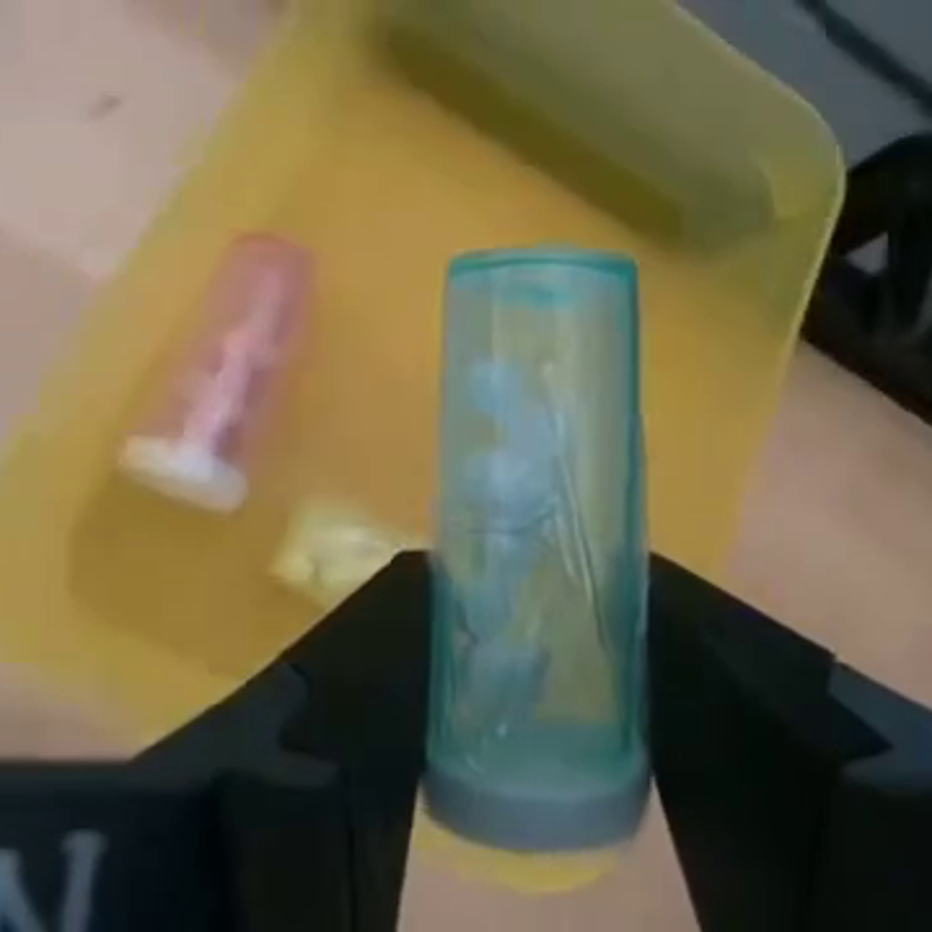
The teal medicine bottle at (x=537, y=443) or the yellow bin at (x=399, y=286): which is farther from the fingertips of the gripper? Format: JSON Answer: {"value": "yellow bin"}
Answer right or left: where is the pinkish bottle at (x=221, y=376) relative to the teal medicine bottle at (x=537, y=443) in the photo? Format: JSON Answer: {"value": "left"}
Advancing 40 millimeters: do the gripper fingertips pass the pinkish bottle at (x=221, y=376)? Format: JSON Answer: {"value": false}
